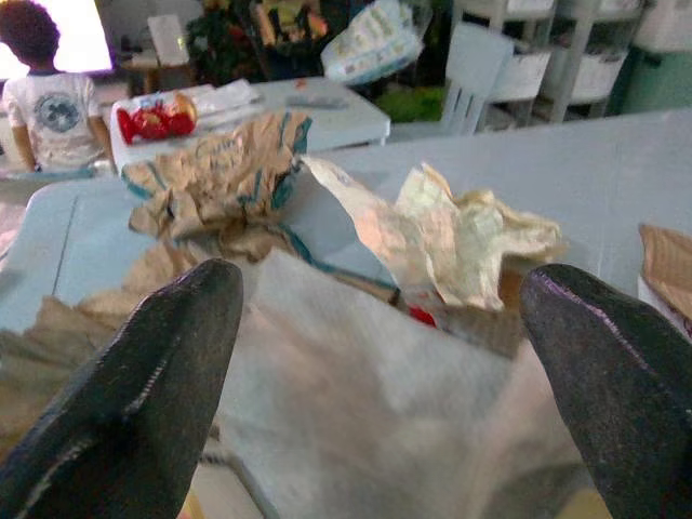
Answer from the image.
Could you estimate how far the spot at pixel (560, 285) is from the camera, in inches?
3.4 in.
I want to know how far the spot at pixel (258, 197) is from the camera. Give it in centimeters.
23.4 cm.
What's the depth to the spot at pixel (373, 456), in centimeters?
12.3 cm.
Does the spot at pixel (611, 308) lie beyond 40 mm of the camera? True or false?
True.
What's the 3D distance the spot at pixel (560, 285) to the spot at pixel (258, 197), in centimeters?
17.6 cm.
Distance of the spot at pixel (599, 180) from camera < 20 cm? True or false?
False.
